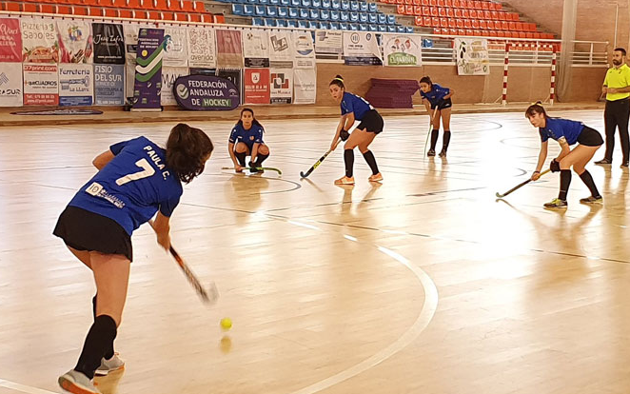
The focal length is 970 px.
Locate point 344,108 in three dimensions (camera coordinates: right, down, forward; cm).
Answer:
(35, -108, 1186)

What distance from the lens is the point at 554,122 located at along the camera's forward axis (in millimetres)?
9973

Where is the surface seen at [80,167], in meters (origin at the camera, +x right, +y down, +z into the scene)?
(-2.99, -0.38, 12.44)

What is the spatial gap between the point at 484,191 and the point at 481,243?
3.36 metres

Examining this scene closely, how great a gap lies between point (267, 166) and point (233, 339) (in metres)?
8.48

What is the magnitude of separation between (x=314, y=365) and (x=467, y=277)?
230 centimetres

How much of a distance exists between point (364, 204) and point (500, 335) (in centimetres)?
488

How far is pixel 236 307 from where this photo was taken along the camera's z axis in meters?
5.76

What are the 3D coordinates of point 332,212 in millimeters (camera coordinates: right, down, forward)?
(172, 153, 9482)

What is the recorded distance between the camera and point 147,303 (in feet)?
19.1

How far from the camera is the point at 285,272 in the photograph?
6764 mm

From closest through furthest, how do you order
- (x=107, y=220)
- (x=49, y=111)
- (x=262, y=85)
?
(x=107, y=220), (x=49, y=111), (x=262, y=85)

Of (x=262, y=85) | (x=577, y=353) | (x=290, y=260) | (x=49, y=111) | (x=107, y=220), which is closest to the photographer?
(x=107, y=220)

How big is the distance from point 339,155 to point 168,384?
1123 centimetres

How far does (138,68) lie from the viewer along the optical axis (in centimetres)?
2215

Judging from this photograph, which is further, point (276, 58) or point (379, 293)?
point (276, 58)

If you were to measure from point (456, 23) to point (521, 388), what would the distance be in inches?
1186

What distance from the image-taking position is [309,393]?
424 centimetres

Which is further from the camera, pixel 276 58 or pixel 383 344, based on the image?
pixel 276 58

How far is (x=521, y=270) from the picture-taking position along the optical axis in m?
6.92

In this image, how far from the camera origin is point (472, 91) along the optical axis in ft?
105

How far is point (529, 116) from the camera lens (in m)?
9.64

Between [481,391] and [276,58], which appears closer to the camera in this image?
[481,391]
